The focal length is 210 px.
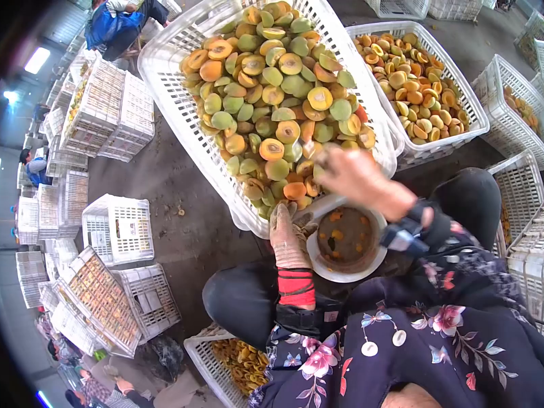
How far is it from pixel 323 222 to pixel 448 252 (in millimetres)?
557

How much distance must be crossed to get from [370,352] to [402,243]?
152 mm

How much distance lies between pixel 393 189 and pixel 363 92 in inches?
8.48

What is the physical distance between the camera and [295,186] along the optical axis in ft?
1.46

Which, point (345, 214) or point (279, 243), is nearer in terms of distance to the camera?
point (279, 243)

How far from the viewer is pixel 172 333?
1.00m

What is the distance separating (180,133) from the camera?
0.36 m

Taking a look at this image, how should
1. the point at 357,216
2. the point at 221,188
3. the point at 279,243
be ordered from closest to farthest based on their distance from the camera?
the point at 279,243 → the point at 221,188 → the point at 357,216

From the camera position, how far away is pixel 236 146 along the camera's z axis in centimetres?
44.0

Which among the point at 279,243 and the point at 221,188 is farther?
the point at 221,188

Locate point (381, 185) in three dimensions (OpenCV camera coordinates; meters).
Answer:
(0.162, -0.029, 0.280)

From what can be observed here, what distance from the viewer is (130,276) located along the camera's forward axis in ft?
2.69

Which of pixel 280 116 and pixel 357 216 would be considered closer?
pixel 280 116

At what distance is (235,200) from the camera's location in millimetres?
440

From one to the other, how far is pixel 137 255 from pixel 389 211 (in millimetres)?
1112

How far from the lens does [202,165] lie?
389 mm

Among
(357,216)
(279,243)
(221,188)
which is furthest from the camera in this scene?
(357,216)

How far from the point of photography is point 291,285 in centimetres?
34.1

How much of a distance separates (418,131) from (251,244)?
2.442ft

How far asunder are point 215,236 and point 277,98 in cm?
68.9

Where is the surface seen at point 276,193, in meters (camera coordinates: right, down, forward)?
(0.011, -0.024, 0.482)

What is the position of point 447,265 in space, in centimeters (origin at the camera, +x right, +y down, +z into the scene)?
(24.7, 8.8, 20.8)

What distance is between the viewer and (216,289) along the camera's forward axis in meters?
0.37
